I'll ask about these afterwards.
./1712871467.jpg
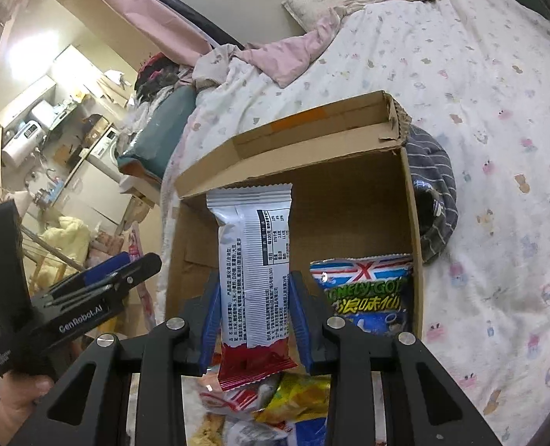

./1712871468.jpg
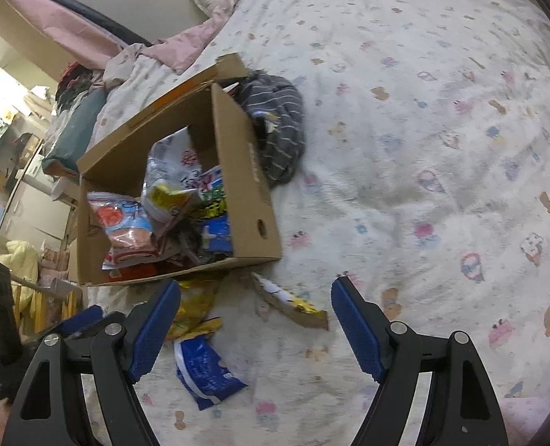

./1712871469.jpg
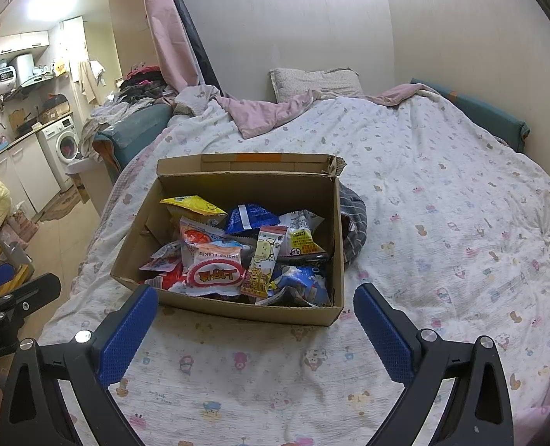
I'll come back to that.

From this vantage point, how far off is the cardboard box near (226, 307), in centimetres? around 24.8 centimeters
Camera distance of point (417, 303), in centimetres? around 28.4 centimeters
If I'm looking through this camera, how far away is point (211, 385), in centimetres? around 22.5 centimeters
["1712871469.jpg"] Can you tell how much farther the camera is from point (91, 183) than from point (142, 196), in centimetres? around 29.3 centimeters
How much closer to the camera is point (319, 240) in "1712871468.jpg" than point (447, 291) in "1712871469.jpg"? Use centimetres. 3.9 centimeters
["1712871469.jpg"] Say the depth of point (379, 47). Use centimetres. around 133.1 centimeters
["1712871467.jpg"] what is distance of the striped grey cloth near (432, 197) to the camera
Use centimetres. around 20.8 centimeters
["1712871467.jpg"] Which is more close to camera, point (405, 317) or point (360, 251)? point (405, 317)
